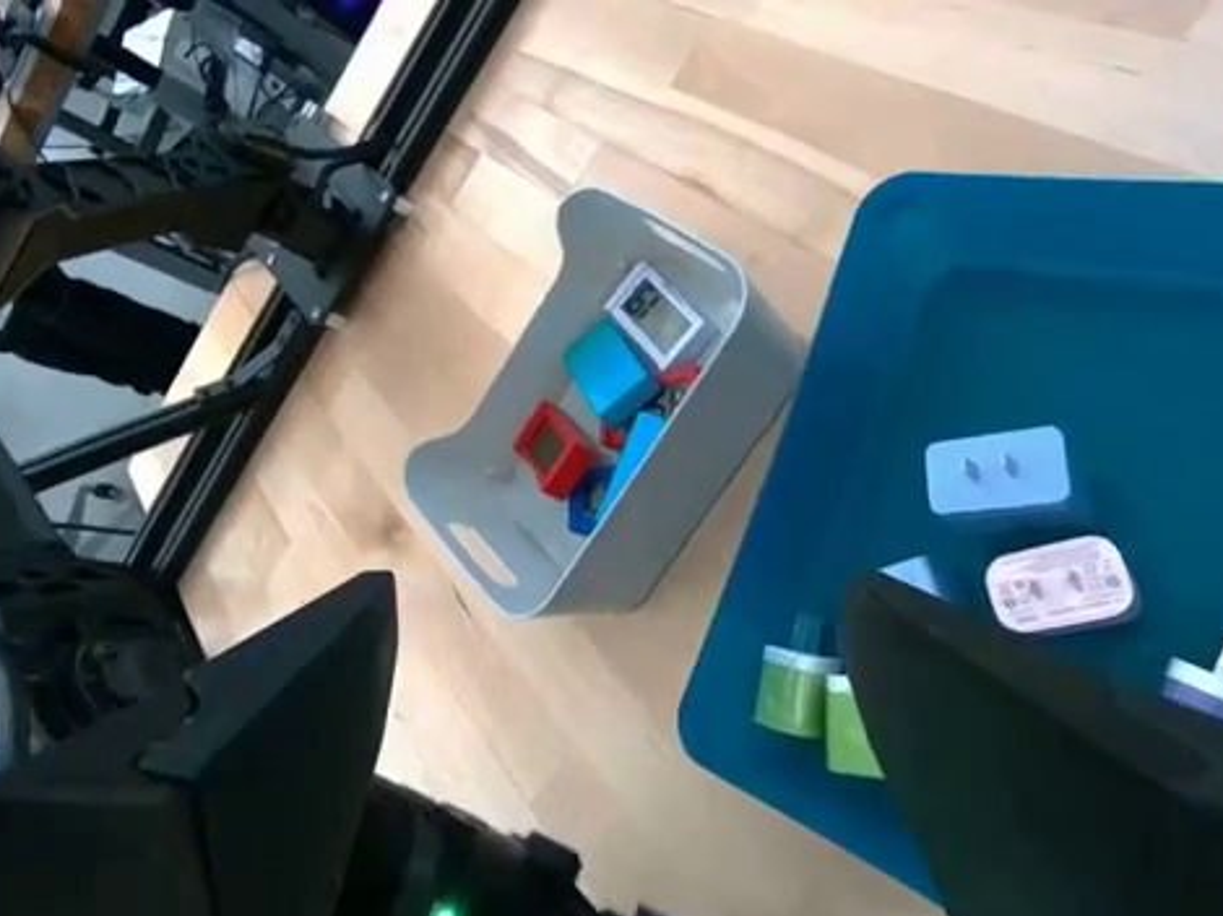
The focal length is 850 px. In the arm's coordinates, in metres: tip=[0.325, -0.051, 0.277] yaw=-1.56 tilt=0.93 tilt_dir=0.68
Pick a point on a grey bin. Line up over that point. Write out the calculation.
Grey bin: at (477, 482)
Where the gripper would land: (1067, 693)
Error right in the image ≈ -0.280 m
Error up in the image ≈ 0.129 m
Image right, in the arm's axes = (cos(yaw), sin(yaw)) = (cos(-1.56), sin(-1.56)) = (0.011, -1.000)
Image up, in the arm's axes = (-sin(yaw), cos(yaw)) = (1.000, 0.011)
Move = error right * image right + error up * image up = -0.280 * (0.011, -1.000) + 0.129 * (1.000, 0.011) = (0.126, 0.281) m
Target = tip + move = (0.325, -0.051) + (0.126, 0.281) = (0.451, 0.230) m
Distance to move = sqrt(0.126^2 + 0.281^2) = 0.308 m
Lined up to begin with (within 0.02 m)? 0.308 >= 0.02, so no
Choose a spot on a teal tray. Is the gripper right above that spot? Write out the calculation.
Teal tray: at (1146, 313)
Where the gripper would land: (1067, 693)
Error right in the image ≈ 0.052 m
Error up in the image ≈ 0.139 m
Image right, in the arm's axes = (cos(yaw), sin(yaw)) = (cos(-1.56), sin(-1.56)) = (0.011, -1.000)
Image up, in the arm's axes = (-sin(yaw), cos(yaw)) = (1.000, 0.011)
Move = error right * image right + error up * image up = 0.052 * (0.011, -1.000) + 0.139 * (1.000, 0.011) = (0.140, -0.050) m
Target = tip + move = (0.325, -0.051) + (0.140, -0.050) = (0.465, -0.101) m
Distance to move = sqrt(0.140^2 + (-0.050)^2) = 0.149 m
Lined up (within 0.02 m)? 0.149 >= 0.02, so no
